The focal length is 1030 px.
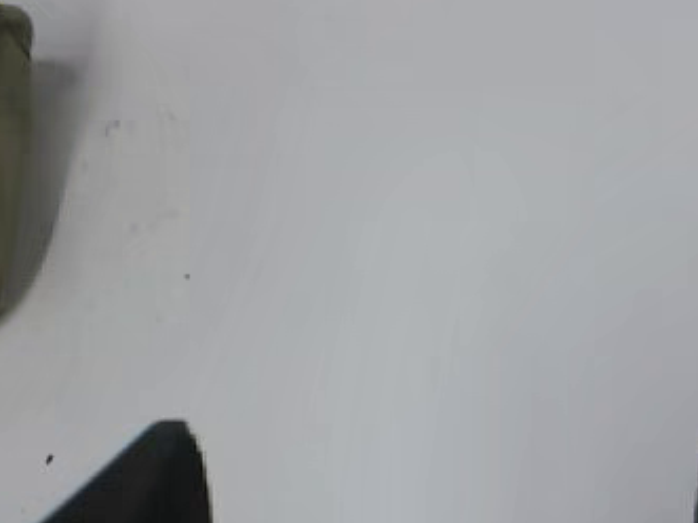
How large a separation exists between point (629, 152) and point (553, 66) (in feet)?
0.187

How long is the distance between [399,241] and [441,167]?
0.127 feet

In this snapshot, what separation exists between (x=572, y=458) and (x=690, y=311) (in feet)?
0.234

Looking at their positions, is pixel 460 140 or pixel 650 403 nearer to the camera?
pixel 650 403

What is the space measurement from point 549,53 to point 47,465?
0.856ft

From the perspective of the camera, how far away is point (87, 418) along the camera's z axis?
40.0 centimetres

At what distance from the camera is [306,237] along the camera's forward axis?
421 millimetres

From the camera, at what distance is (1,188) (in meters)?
0.426

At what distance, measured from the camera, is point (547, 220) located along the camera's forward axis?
15.74 inches

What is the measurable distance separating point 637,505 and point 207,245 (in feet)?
0.657

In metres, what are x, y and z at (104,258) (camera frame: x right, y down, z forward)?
(-0.099, -0.001, 0.438)

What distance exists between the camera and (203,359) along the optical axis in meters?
0.402

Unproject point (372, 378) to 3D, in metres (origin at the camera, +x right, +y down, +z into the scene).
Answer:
(0.009, 0.043, 0.381)

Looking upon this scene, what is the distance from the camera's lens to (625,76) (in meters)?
0.429

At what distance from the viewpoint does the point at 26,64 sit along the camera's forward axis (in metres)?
0.479

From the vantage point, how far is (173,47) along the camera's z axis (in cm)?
49.5

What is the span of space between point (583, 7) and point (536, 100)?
55mm

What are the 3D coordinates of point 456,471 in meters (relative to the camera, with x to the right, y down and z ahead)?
(0.037, 0.073, 0.354)

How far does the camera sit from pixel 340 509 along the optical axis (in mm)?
357

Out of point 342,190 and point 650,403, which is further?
point 342,190

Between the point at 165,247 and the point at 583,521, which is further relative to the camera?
the point at 165,247
